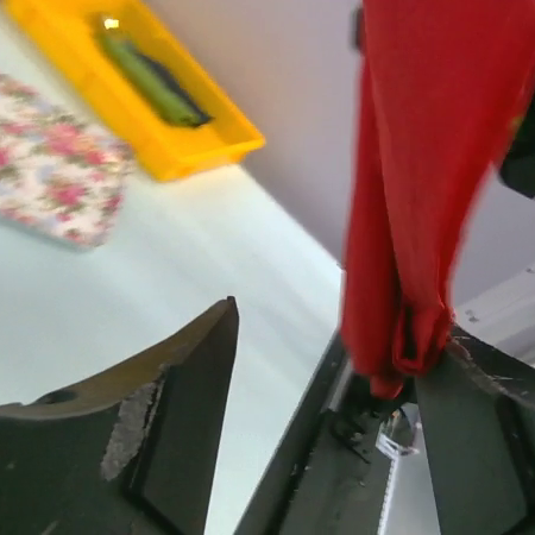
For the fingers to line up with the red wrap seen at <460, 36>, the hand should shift 0.023m right.
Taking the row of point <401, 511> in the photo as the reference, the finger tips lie above it.
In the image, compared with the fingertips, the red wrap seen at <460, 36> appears higher.
